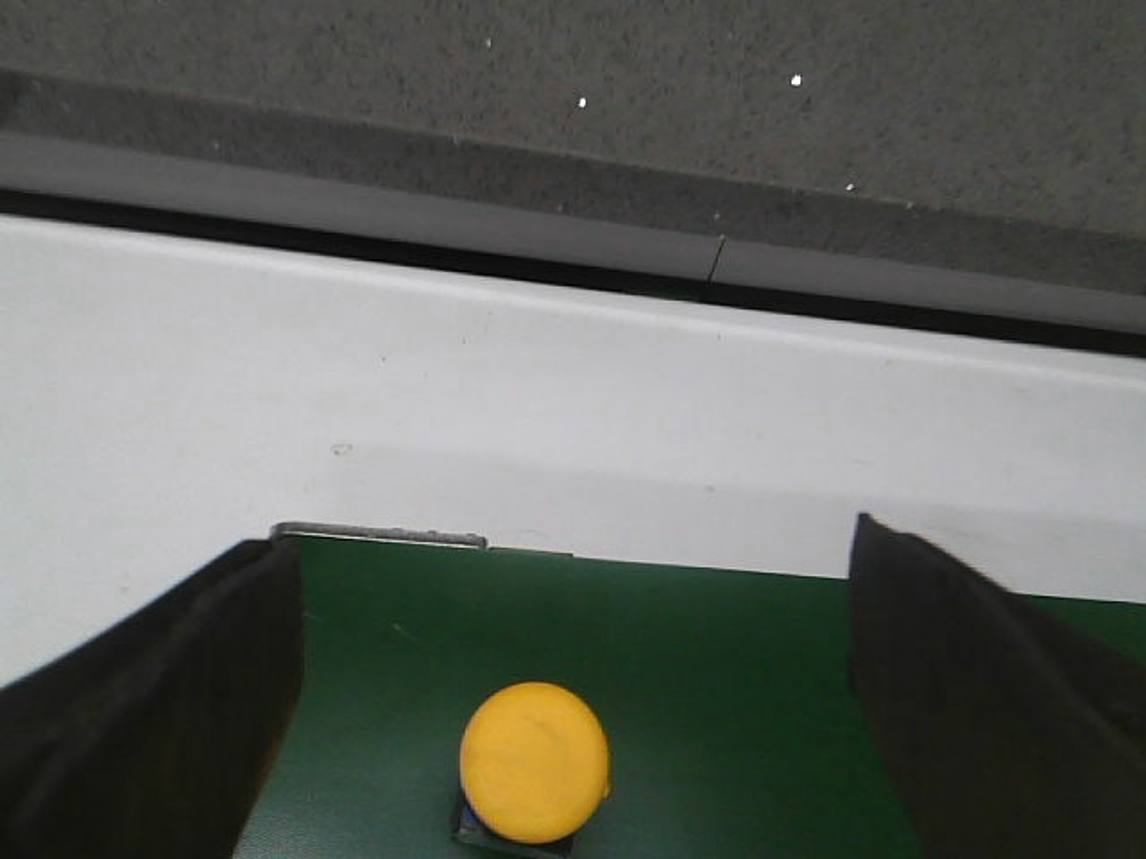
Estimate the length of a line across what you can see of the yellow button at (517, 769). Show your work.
Real size: about 3.9 cm
Endpoints: (458, 768), (611, 772)
Apparent size = sqrt((611 - 458)^2 + (772 - 768)^2) = 153 px
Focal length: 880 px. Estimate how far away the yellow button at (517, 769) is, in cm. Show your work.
Distance from the camera = focal length * real size / apparent size = 880 * 3.9 / 153 = 22.4 cm
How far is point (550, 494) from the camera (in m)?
0.42
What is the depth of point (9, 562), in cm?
37.4
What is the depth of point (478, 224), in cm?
46.6
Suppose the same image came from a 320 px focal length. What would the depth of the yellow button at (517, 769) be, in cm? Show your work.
Distance from the camera = focal length * real size / apparent size = 320 * 3.9 / 153 = 8.2 cm
